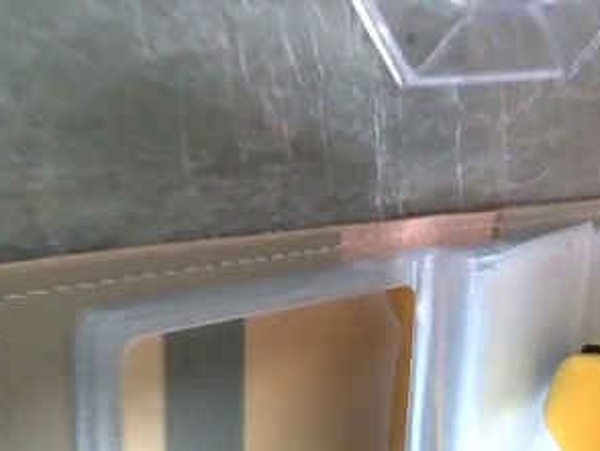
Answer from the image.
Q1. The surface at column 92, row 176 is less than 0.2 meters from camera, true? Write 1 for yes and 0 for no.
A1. 1

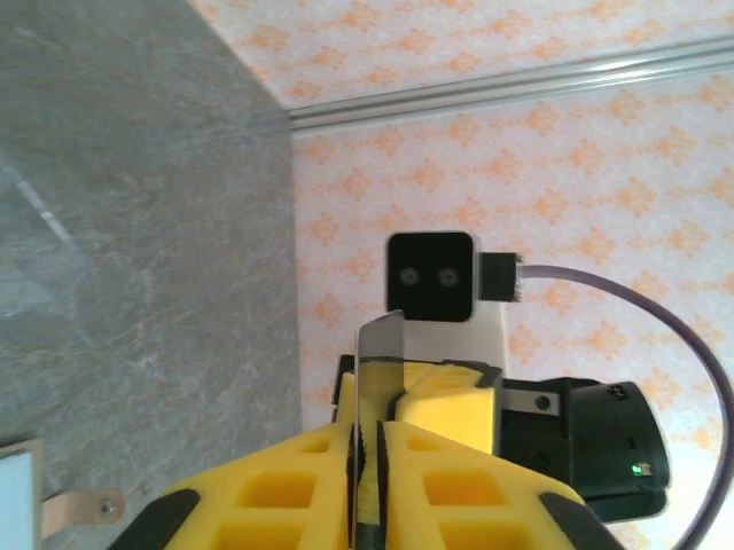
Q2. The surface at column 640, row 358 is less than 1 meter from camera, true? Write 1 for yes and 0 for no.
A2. 1

